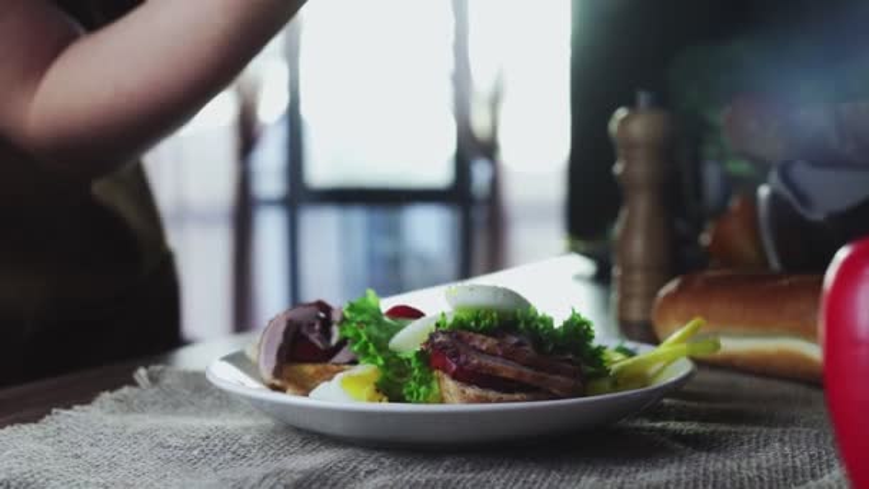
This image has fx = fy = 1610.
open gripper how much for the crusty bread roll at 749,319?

About 71 mm.

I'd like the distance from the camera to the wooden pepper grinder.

About 1486 mm.

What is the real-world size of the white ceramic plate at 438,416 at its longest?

About 243 mm.

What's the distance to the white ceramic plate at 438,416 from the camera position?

About 815 mm.

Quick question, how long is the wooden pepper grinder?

About 227 mm.

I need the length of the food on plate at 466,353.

About 247 mm.

